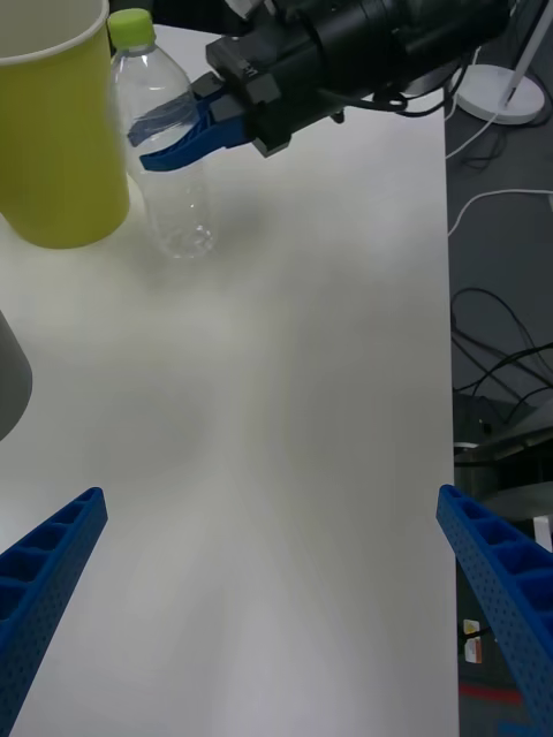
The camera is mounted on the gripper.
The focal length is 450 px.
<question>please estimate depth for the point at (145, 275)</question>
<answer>21.1 inches</answer>
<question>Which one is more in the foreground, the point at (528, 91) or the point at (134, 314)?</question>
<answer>the point at (134, 314)</answer>
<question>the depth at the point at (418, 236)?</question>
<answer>23.0 inches</answer>
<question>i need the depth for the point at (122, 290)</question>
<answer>20.7 inches</answer>
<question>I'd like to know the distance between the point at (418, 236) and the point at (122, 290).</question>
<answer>14.9 inches</answer>
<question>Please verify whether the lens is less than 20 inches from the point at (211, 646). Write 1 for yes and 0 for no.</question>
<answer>1</answer>
